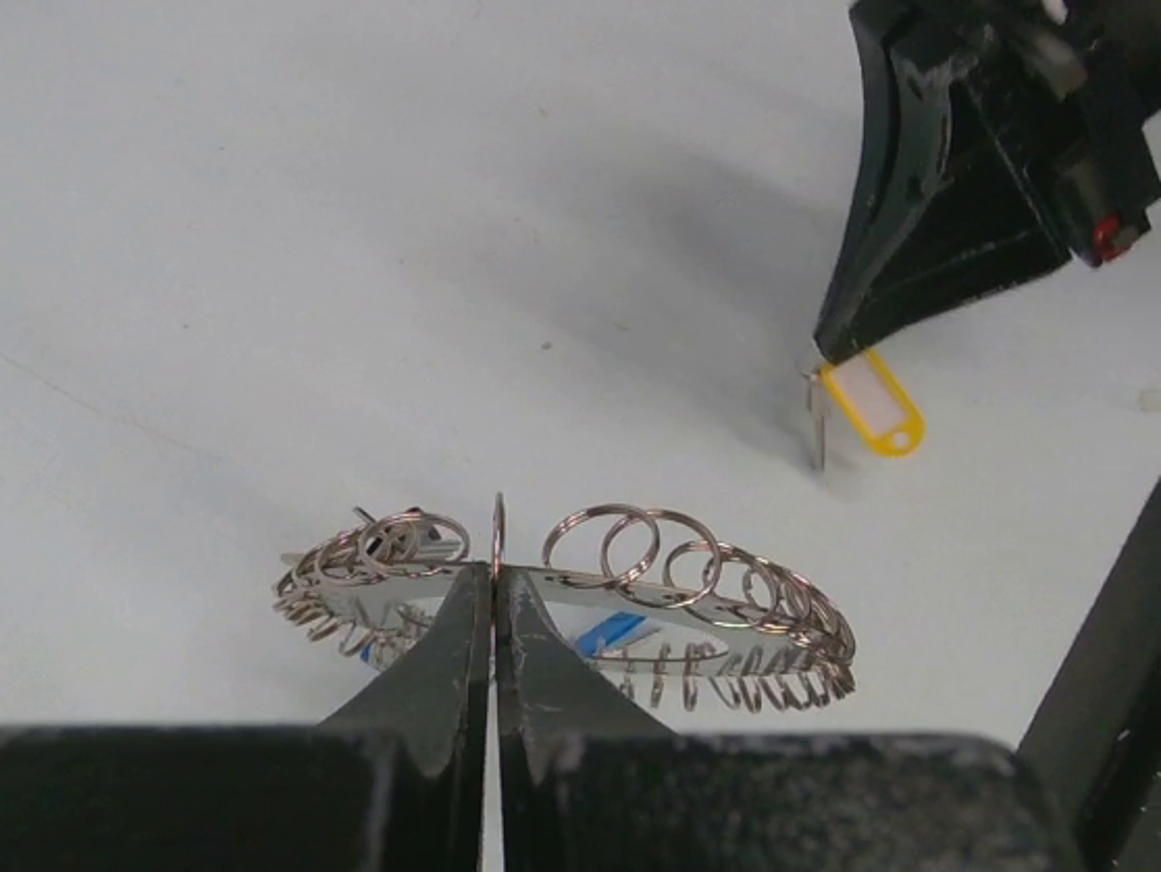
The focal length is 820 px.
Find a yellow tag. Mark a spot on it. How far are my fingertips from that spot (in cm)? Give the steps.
Where the fingertips would meet: at (492, 586), depth ≈ 14.9 cm
Yellow tag: at (862, 383), depth ≈ 32.4 cm
Forward = object depth - fingertip depth = 32.4 - 14.9 = 17.5 cm
Right of the fingertips ≈ 14.6 cm
Down from the fingertips ≈ -6.0 cm
Distance = sqrt(forward^2 + right^2 + down^2) = sqrt(17.5^2 + 14.6^2 + (-6.0)^2) = 23.6 cm
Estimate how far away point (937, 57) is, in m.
0.213
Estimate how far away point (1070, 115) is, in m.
0.217
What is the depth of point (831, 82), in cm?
40.2
